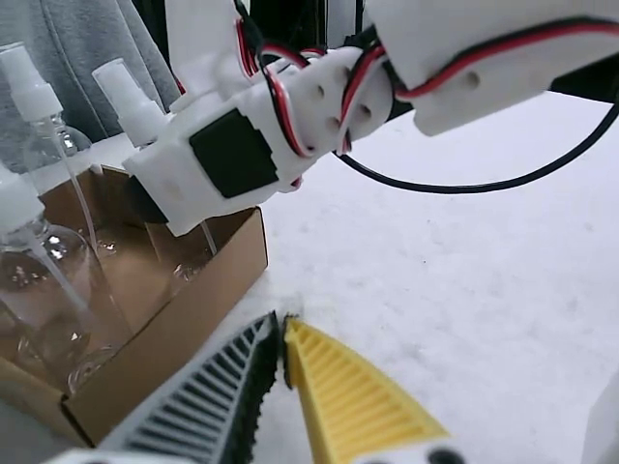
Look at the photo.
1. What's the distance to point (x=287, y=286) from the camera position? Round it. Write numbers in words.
Twenty-nine centimetres
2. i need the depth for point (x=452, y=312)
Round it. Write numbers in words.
Twenty-seven centimetres
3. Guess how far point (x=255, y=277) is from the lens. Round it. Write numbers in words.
Thirty centimetres
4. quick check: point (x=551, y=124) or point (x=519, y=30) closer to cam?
Point (x=519, y=30)
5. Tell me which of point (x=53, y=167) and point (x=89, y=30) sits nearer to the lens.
Point (x=53, y=167)
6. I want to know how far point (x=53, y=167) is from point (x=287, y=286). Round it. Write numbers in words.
Seventeen centimetres
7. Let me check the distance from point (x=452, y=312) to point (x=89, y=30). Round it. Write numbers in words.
Forty-four centimetres
